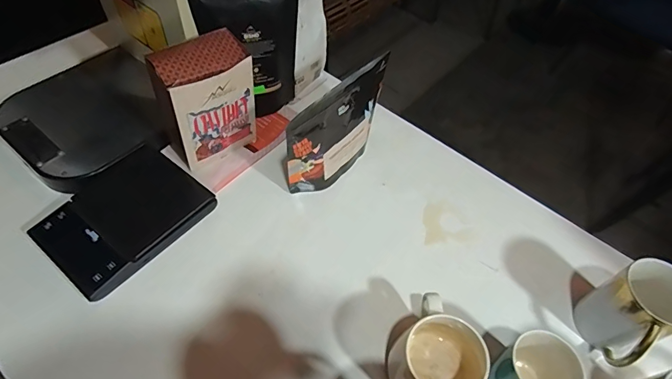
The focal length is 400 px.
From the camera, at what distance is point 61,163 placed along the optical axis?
0.54 meters

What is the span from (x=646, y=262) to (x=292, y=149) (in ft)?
1.30

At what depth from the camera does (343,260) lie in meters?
0.51

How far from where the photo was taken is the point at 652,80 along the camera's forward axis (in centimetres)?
215.6

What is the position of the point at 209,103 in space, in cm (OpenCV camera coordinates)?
(-15.4, -10.5, 49.1)

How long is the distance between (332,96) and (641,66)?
246.1 centimetres

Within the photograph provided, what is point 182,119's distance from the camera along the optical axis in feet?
1.58

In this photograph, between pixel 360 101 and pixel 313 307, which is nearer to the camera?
pixel 313 307

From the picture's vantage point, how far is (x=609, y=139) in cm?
222.7

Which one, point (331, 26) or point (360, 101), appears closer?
point (360, 101)

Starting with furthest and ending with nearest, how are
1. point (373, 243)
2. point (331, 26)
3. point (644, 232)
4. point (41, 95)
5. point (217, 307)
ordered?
point (331, 26), point (644, 232), point (41, 95), point (373, 243), point (217, 307)

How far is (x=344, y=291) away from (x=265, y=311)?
0.312 feet

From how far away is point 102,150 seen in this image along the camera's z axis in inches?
21.47

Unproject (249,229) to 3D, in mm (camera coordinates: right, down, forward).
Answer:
(-113, 52, 527)

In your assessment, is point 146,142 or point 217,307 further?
point 146,142

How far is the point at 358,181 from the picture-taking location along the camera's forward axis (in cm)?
58.4

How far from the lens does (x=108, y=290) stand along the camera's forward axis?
18.18 inches

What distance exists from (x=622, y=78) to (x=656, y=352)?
90.20 inches

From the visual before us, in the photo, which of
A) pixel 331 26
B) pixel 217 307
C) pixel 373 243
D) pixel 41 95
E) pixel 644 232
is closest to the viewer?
pixel 217 307

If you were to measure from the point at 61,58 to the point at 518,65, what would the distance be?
2510mm

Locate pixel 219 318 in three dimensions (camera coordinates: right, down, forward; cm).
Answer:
(-13.1, 14.5, 45.4)

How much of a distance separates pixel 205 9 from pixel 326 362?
44.0cm

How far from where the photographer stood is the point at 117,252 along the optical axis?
18.72 inches
